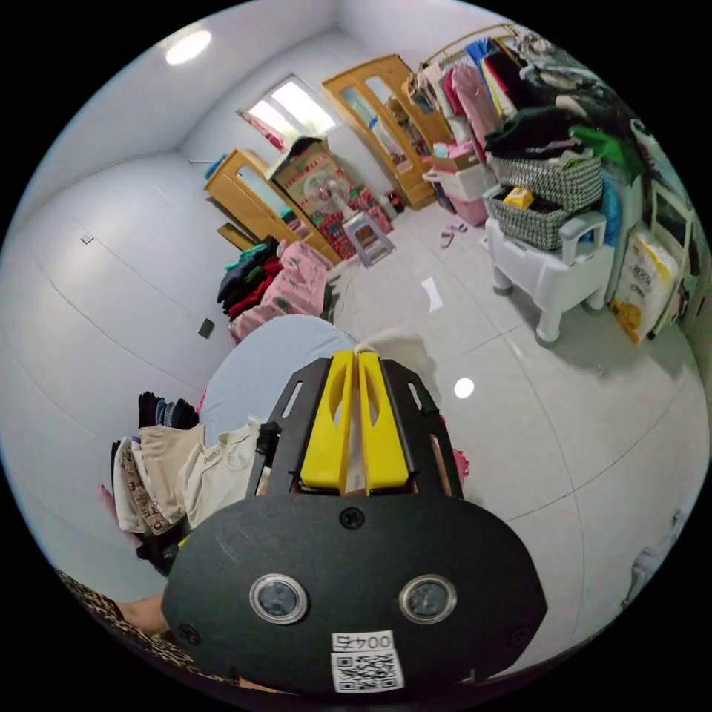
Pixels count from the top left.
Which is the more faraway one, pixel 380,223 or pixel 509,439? pixel 380,223
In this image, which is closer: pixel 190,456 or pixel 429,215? pixel 190,456
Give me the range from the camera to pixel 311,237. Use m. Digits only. 2.41
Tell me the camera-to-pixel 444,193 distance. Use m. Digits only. 1.57
